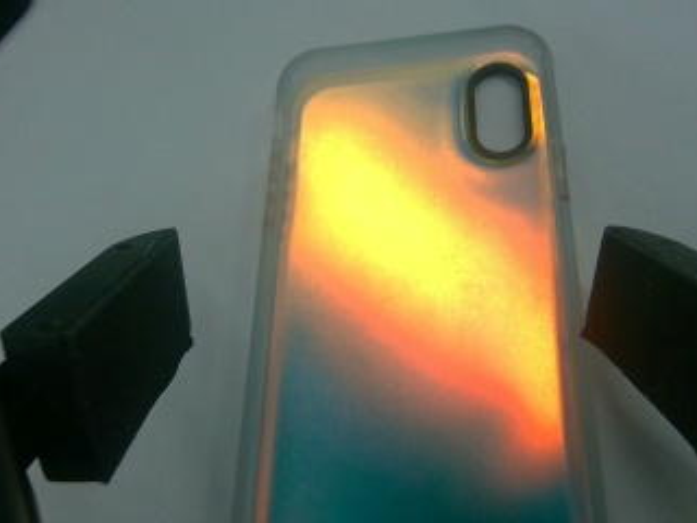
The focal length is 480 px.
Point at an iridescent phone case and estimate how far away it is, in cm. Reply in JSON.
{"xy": [414, 421], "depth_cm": 10.0}
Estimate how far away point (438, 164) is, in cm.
13.0
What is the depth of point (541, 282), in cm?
11.4
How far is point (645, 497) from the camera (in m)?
0.096
